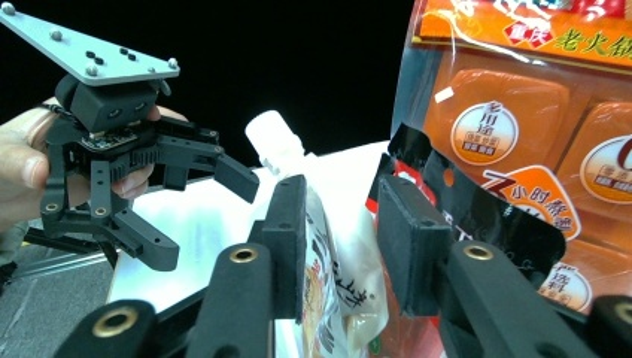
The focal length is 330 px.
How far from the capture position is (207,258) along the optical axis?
0.971 feet

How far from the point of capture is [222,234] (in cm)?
31.7

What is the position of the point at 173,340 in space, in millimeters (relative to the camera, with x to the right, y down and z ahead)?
(-26, 30, 60)

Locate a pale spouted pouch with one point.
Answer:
(328, 246)

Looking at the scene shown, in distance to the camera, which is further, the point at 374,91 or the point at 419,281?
the point at 374,91

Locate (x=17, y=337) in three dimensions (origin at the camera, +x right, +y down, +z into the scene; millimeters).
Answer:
(-994, 530, 1079)

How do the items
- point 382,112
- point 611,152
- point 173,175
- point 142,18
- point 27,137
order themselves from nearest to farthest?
point 611,152
point 27,137
point 173,175
point 142,18
point 382,112

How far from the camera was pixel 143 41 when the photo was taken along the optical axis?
2.677 ft

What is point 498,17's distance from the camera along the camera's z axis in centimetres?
17.0

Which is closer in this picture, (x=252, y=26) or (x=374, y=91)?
(x=252, y=26)

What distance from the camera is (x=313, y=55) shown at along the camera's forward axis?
3.231 feet

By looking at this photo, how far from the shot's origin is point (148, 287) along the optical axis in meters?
0.28

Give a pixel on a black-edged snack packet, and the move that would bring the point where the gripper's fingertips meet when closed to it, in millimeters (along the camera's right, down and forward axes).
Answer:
(477, 202), offset (58, 3, 21)

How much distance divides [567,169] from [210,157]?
232mm

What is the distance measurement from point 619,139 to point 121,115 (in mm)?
294

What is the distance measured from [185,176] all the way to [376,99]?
98.7 cm

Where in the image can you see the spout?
[275,137]

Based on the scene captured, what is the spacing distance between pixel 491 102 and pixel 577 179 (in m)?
0.06

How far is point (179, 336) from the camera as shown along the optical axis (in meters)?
0.06

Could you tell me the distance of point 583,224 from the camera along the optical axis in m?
0.18
